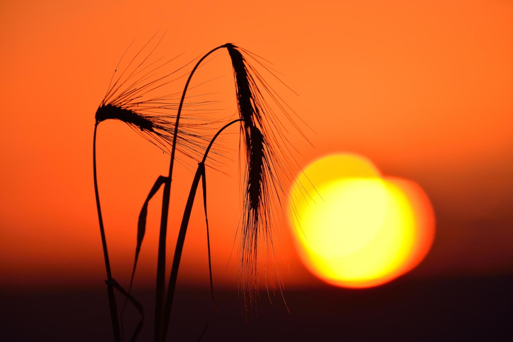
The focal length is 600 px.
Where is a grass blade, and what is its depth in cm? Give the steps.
Pixel: (208, 234)
Edge pixels: (201, 163), (215, 310)
Size in the image = sqrt((215 - 201)^2 + (310 - 163)^2) = 148 px
Physical size ≈ 11.5 cm
Depth = focal length * physical size / size in the image = 600 * 11.5 / 148 = 46.6 cm
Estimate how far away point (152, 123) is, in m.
0.48
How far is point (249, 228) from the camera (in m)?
0.48
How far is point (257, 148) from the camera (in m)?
0.46
